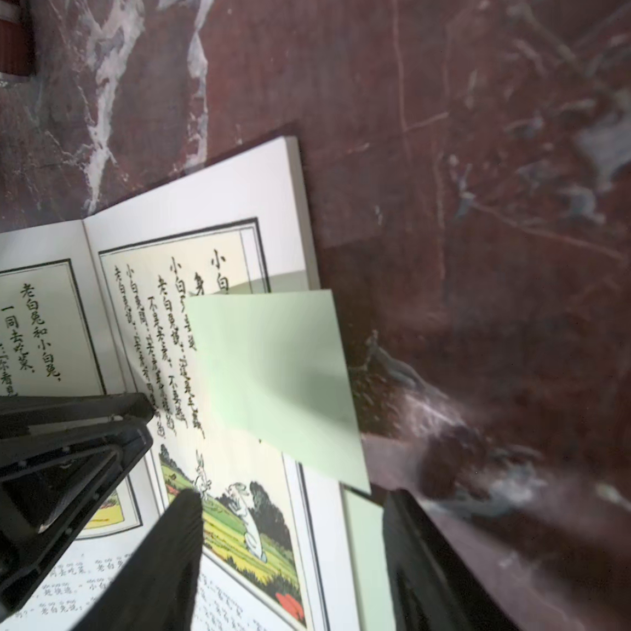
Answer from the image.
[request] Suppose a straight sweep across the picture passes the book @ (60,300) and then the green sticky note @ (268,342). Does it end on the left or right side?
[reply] Right
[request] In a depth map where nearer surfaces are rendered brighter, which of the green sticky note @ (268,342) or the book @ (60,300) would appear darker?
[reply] The book
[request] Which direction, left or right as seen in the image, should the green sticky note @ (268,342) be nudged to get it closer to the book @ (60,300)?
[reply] Left
